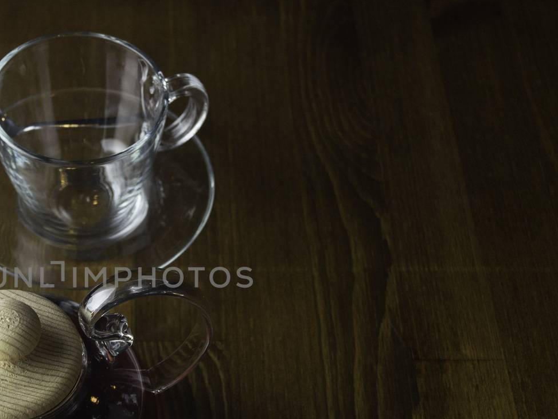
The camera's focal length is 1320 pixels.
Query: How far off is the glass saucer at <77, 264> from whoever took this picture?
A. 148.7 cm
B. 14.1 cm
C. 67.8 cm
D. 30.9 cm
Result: C.
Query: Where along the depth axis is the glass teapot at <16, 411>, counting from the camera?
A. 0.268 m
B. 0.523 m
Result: B.
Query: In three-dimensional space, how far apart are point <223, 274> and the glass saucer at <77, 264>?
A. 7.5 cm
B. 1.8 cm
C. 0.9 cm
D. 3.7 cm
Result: A.
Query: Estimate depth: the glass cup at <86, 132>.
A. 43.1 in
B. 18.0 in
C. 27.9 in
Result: C.
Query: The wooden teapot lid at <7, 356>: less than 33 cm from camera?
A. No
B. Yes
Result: A.
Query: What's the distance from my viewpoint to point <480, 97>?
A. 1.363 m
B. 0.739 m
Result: B.
